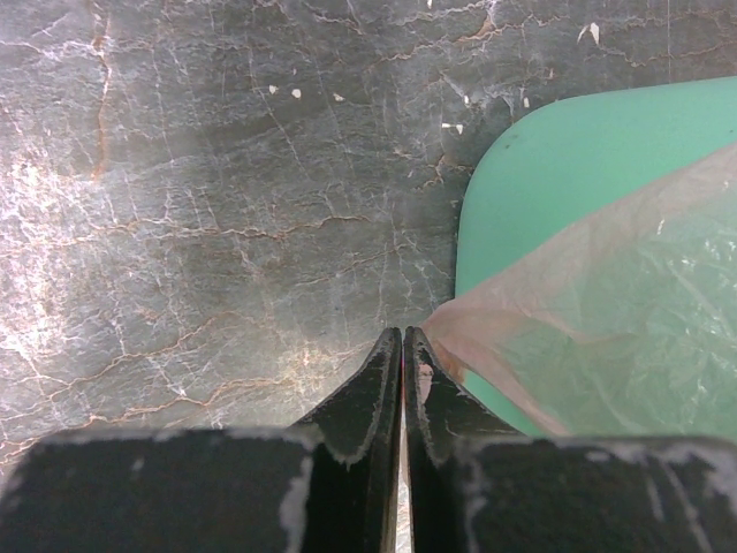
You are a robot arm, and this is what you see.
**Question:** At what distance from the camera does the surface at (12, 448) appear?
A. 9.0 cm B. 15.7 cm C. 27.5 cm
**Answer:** B

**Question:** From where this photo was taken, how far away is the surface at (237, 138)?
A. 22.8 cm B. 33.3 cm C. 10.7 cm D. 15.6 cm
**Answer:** D

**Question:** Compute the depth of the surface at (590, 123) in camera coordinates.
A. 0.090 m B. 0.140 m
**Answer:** B

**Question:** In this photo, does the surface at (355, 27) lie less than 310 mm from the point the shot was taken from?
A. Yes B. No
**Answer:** A

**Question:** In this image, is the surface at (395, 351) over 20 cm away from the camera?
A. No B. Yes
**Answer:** A

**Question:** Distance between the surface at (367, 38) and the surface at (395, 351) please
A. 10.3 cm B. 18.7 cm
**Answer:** A

